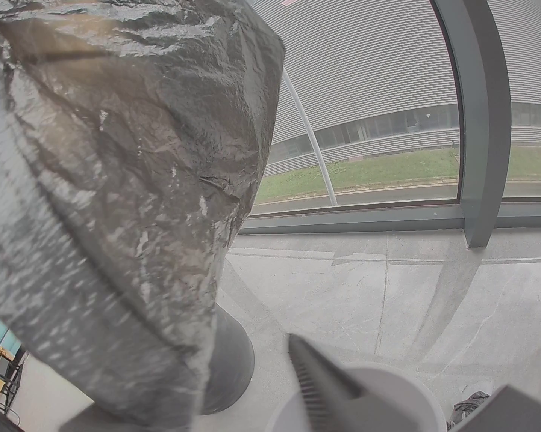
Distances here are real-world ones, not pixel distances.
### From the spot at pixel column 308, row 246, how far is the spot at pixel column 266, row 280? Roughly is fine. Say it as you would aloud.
Twenty-one centimetres

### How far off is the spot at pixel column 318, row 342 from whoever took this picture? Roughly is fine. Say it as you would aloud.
Forty-five centimetres

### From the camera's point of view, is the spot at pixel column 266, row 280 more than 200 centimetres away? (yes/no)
No

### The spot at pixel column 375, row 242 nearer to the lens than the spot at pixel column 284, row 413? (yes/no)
No

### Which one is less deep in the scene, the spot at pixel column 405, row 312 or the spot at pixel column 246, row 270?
The spot at pixel column 405, row 312

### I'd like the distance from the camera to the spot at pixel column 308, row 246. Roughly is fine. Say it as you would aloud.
Seventy-seven centimetres

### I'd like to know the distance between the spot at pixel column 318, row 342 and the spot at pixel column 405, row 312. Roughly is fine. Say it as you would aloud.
Twenty-four centimetres

